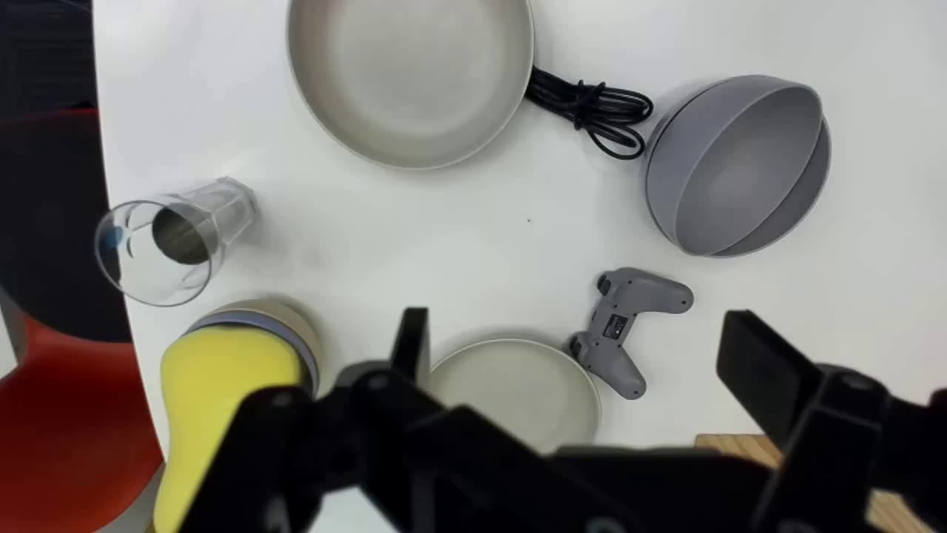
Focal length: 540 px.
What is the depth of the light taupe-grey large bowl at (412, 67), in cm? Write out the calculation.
Actual size ≈ 21.2 cm
Edges: (297, 84), (526, 84)
Size in pixels = 526 - 297 = 229 px
Depth = focal length * actual size / size in pixels = 540 * 21.2 / 229 = 50.0 cm
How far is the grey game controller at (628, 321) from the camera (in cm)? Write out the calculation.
Actual size ≈ 13.2 cm
Edges: (599, 376), (654, 275)
Size in pixels = sqrt((654 - 599)^2 + (376 - 275)^2) = 115 px
Depth = focal length * actual size / size in pixels = 540 * 13.2 / 115 = 62.0 cm
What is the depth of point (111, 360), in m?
1.140
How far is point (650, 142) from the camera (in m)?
0.526
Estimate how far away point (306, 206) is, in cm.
58.4
